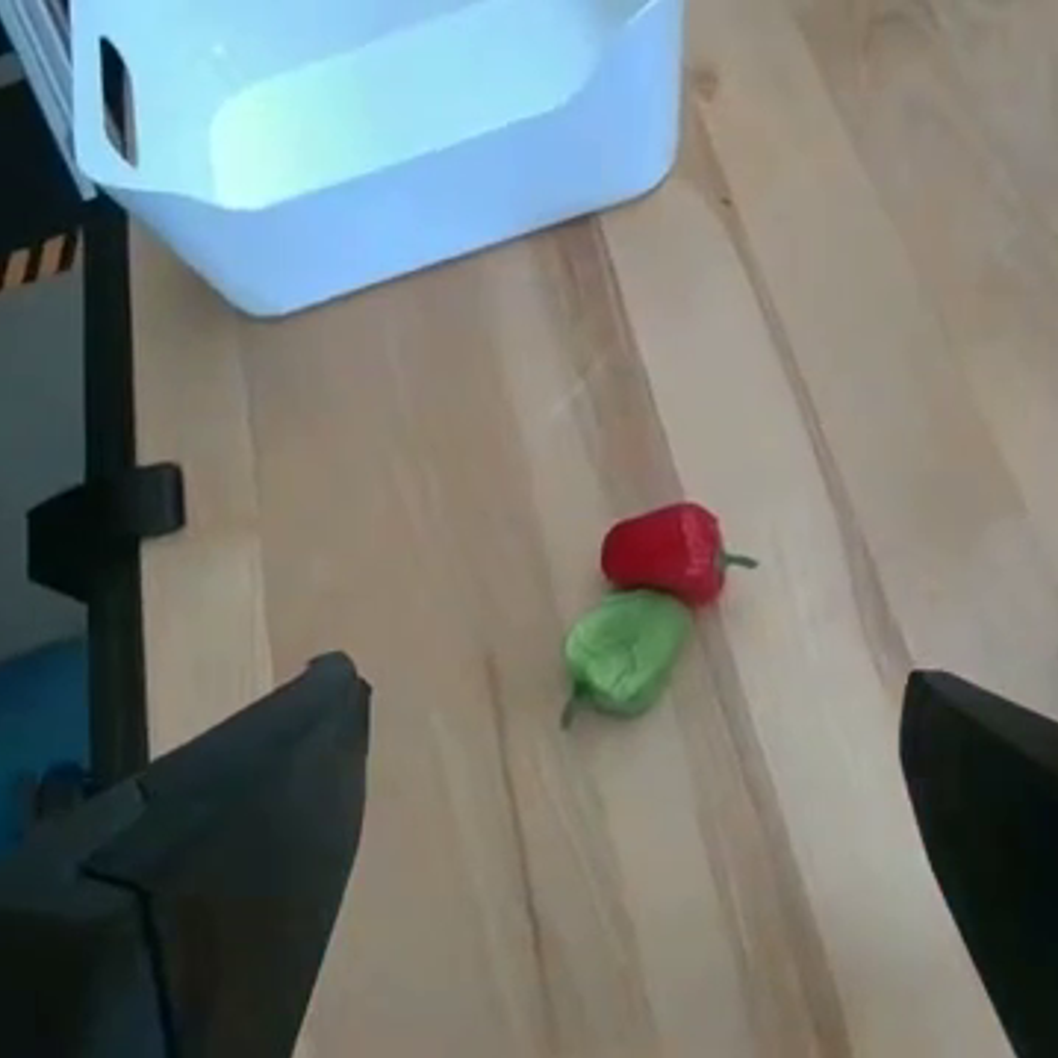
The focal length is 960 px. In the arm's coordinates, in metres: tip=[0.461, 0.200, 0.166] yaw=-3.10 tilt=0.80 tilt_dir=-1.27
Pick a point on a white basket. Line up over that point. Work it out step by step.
White basket: at (384, 122)
Where the gripper would land: (761, 841)
Gap right in the image: about -0.126 m
Gap up in the image: about 0.277 m
Image right, in the arm's axes = (cos(yaw), sin(yaw)) = (cos(-3.10), sin(-3.10)) = (-0.999, -0.042)
Image up, in the arm's axes = (-sin(yaw), cos(yaw)) = (0.042, -0.999)
Move = gap right * image right + gap up * image up = -0.126 * (-0.999, -0.042) + 0.277 * (0.042, -0.999) = (0.138, -0.271) m
Target = tip + move = (0.461, 0.200) + (0.138, -0.271) = (0.599, -0.071) m
Distance to move = sqrt(0.138^2 + (-0.271)^2) = 0.304 m
Lined up to begin with (within 0.02 m)? 0.304 >= 0.02, so no
